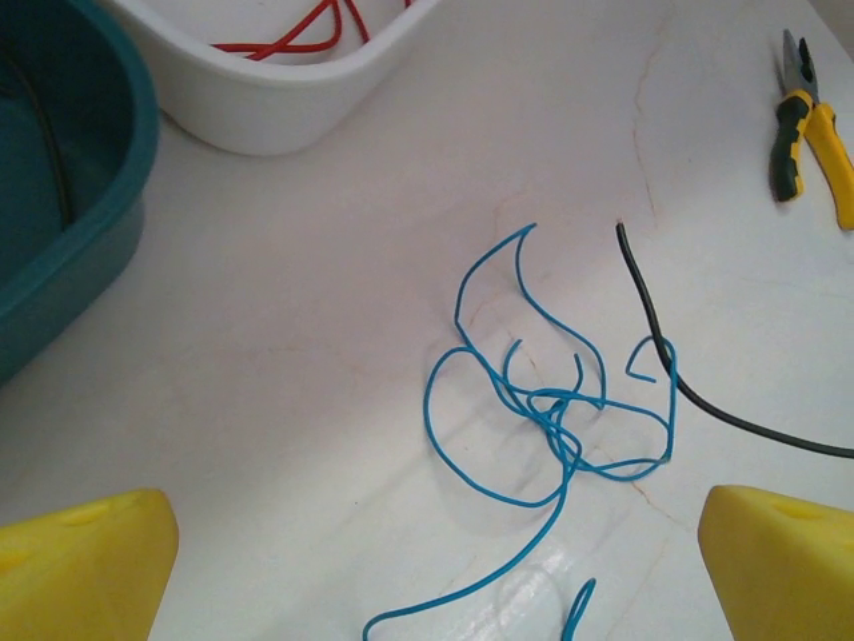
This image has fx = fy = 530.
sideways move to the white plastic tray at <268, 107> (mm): left by 56
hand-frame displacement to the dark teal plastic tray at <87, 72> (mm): left by 106; up by 71; forward by 105
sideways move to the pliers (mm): right by 253
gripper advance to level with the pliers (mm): 313
